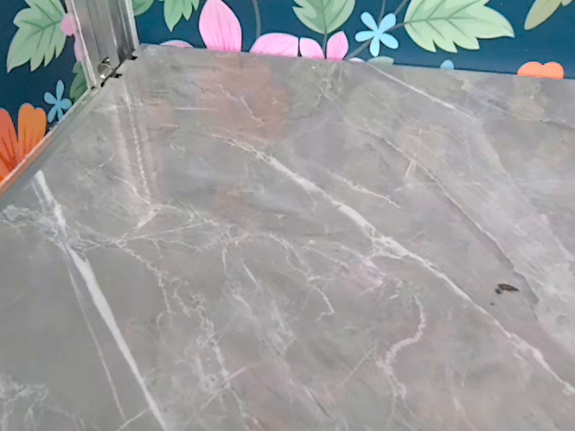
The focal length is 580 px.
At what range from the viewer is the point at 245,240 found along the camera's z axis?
0.29m

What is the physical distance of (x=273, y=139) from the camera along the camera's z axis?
36.0 cm

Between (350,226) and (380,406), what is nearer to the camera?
(380,406)

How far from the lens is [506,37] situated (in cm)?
40.6

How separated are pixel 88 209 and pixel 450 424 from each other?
0.689 ft

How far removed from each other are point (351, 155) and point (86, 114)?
0.596ft

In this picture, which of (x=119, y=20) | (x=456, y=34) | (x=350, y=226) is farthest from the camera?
(x=119, y=20)

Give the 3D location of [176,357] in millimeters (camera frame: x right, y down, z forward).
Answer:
(-45, 54, 239)

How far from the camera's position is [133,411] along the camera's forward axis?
22.1 centimetres

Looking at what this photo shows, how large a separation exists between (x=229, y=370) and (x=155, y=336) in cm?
3.7

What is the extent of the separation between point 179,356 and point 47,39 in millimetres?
289

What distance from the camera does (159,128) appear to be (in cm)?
37.7

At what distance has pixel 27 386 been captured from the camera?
0.763 ft

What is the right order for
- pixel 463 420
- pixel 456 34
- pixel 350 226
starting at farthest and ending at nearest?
1. pixel 456 34
2. pixel 350 226
3. pixel 463 420

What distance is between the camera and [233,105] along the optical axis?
39.4 cm

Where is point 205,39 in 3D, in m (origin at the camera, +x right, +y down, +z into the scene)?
(-0.066, -0.134, 0.476)

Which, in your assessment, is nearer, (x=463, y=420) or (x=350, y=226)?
(x=463, y=420)

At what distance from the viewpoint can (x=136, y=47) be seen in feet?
1.61

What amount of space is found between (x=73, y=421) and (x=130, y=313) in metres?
0.05

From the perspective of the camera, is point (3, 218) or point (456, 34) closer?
point (3, 218)

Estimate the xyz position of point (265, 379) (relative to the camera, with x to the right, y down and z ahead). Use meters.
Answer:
(-0.009, 0.061, 0.229)

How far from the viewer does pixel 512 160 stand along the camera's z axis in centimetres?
33.5

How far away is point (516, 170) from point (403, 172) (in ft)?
0.21
